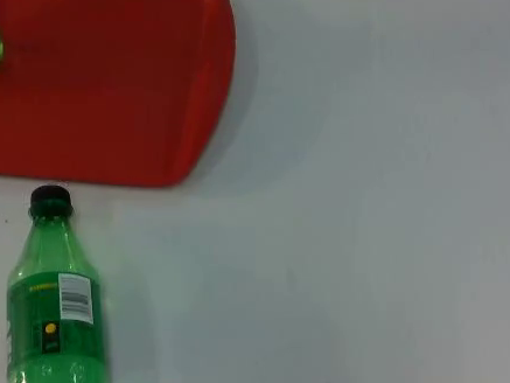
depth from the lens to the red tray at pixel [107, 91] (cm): 63
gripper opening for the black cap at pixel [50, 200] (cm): 3
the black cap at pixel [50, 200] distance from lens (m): 0.52
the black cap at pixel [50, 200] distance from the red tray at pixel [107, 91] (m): 0.15
